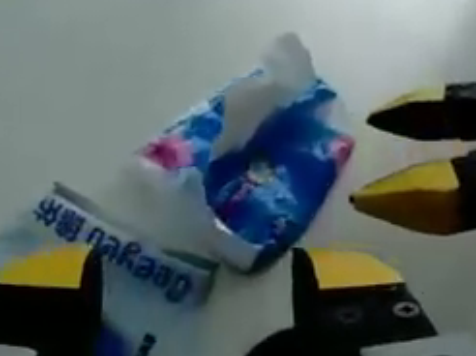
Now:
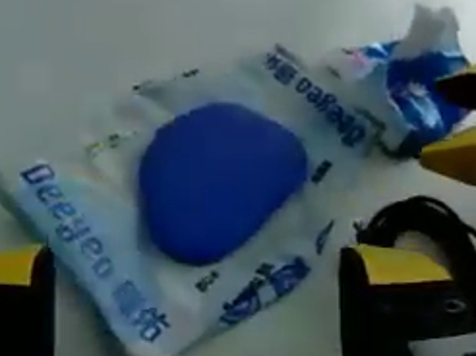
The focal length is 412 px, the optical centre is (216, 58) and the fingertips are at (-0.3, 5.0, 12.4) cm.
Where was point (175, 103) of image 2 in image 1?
out of view
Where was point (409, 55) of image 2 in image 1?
[244, 133]
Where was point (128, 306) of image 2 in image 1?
out of view
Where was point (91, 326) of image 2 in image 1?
out of view
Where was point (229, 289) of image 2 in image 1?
out of view
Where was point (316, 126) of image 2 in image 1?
[128, 285]
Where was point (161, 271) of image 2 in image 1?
out of view
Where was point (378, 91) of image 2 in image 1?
[198, 212]
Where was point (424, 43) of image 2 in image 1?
[269, 100]
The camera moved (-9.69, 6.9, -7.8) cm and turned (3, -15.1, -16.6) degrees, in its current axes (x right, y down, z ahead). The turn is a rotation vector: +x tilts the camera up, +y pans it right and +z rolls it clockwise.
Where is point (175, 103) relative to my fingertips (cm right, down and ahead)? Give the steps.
Match in image 1: out of view, so can't triangulate
Depth by eye ≈ 23.5 cm
Right of the camera = (x - centre x) · depth / focal length = (175 - 216) · 23.5 / 412 = -2.3 cm
Down from the camera = (y - centre y) · depth / focal length = (103 - 58) · 23.5 / 412 = 2.6 cm
From the fingertips = (right, down, depth) - fingertips = (-2.3, 2.6, 23.5) - (-0.3, 5.0, 12.4) = (-2.0, -2.4, 11.1) cm
Between the fingers? no
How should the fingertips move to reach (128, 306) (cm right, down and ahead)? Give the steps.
Match in image 1: out of view, so can't triangulate
Depth by eye ≈ 14.5 cm
Right of the camera ≈ -3.6 cm
Down from the camera ≈ 10.2 cm
From the fingertips = (right, down, depth) - fingertips = (-3.6, 10.2, 14.5) - (-0.3, 5.0, 12.4) = (-3.3, 5.2, 2.1) cm
Between the fingers? no
